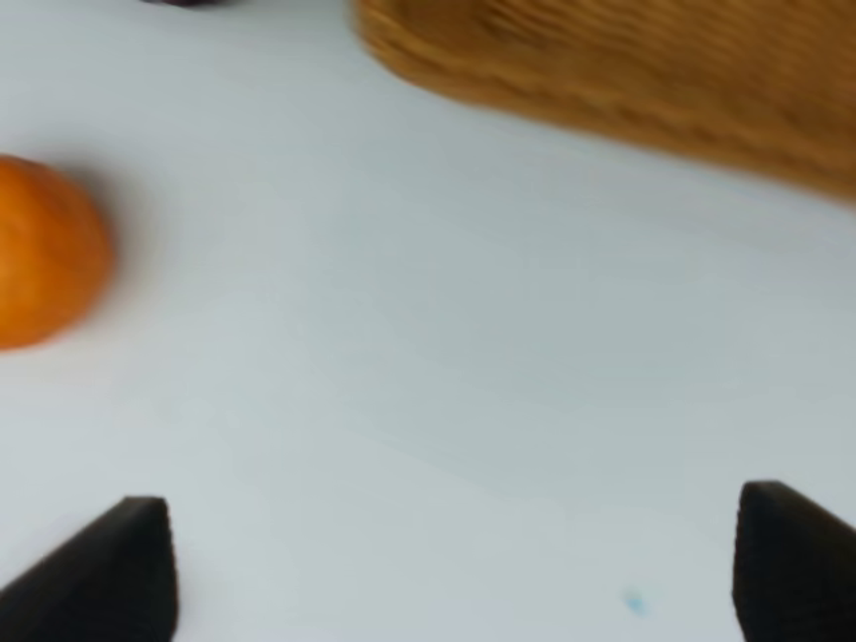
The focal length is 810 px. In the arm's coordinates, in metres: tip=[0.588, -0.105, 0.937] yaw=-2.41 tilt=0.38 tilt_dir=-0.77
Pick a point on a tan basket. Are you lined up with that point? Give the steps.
Tan basket: at (744, 83)
Where the gripper would land: (434, 393)
Gap right in the picture ≈ 0.107 m
Gap up in the picture ≈ 0.112 m
Picture right, in the arm's axes = (cos(yaw), sin(yaw)) = (cos(-2.41), sin(-2.41)) = (-0.744, -0.668)
Picture up, in the arm's axes = (-sin(yaw), cos(yaw)) = (0.668, -0.744)
Move = gap right × picture right + gap up × picture up = 0.107 × (-0.744, -0.668) + 0.112 × (0.668, -0.744) = (-0.005, -0.155) m
New position = tip + move = (0.588, -0.105) + (-0.005, -0.155) = (0.583, -0.260) m
Distance to move = √((-0.005)² + (-0.155)²) = 0.155 m
Lined up (within 0.02 m)? 0.155 ≥ 0.02, so no
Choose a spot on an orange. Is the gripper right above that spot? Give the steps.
Orange: at (58, 260)
Where the gripper would land: (434, 393)
Gap right in the picture ≈ -0.129 m
Gap up in the picture ≈ 0.049 m
Picture right, in the arm's axes = (cos(yaw), sin(yaw)) = (cos(-2.41), sin(-2.41)) = (-0.744, -0.668)
Picture up, in the arm's axes = (-sin(yaw), cos(yaw)) = (0.668, -0.744)
Move = gap right × picture right + gap up × picture up = -0.129 × (-0.744, -0.668) + 0.049 × (0.668, -0.744) = (0.129, 0.050) m
New position = tip + move = (0.588, -0.105) + (0.129, 0.050) = (0.717, -0.055) m
Distance to move = √(0.129² + 0.050²) = 0.138 m
Lined up (within 0.02 m)? 0.138 ≥ 0.02, so no
